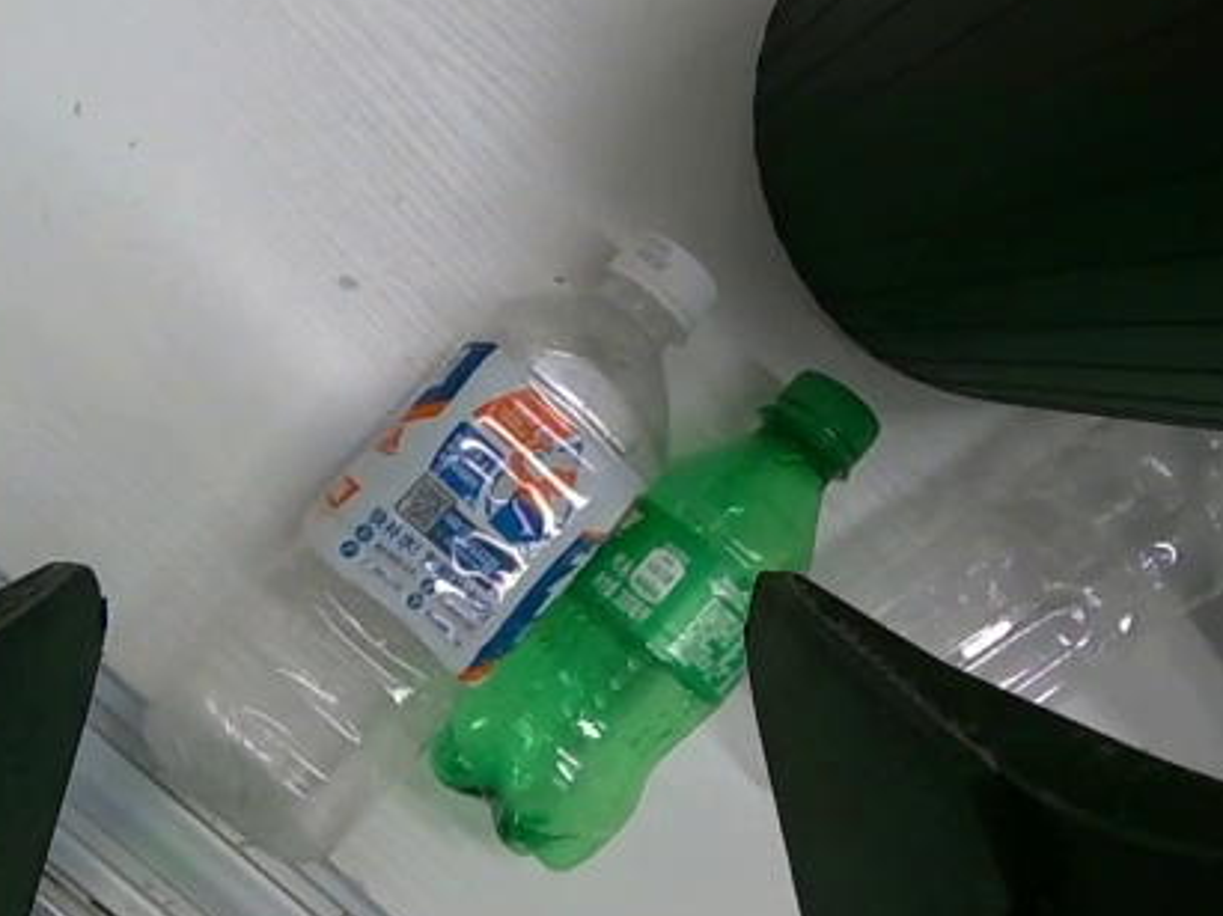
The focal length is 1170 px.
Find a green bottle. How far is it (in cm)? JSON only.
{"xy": [638, 652], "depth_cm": 31.7}
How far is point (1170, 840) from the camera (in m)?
0.063
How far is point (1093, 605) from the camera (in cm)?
39.4
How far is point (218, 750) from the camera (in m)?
0.299
